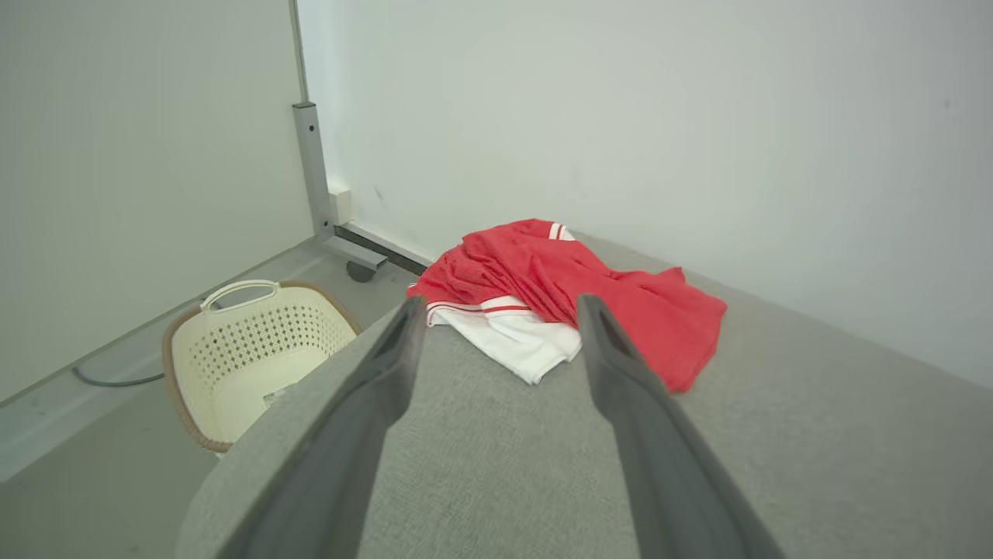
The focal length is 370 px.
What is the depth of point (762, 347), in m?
0.359
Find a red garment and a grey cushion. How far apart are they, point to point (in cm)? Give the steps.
Red garment: at (522, 261), depth ≈ 35.0 cm
Grey cushion: at (846, 432), depth ≈ 28.3 cm
Offset across the image ≈ 29.0 cm
Depth offset = 35.0 − 28.3 = 6.7 cm
Distance = √(offset across the image² + depth offset²) = √(29.0² + 6.7²) = 29.8 cm
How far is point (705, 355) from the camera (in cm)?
33.4
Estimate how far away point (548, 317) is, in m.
0.333
